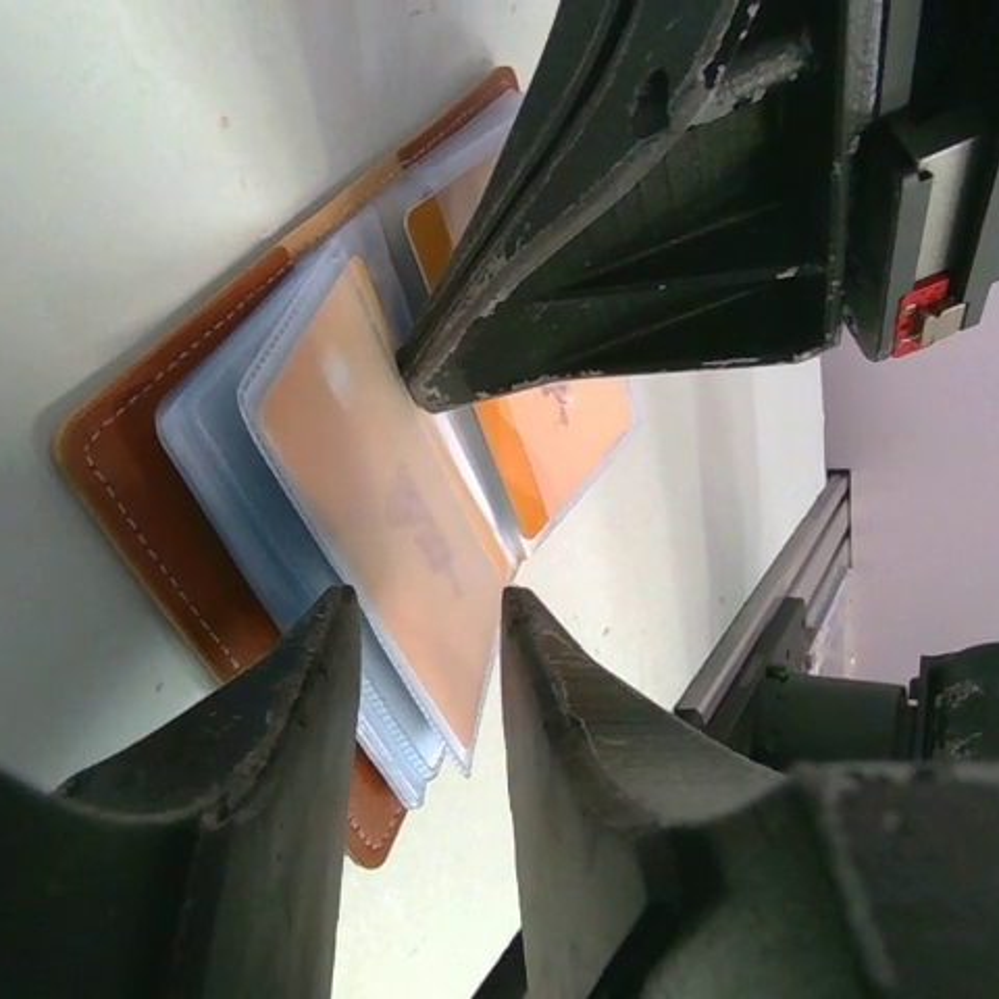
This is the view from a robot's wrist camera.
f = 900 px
Which is nearer the fingertip pads, the card holder near <111, 456> or the orange credit card near <350, 442>?
The orange credit card.

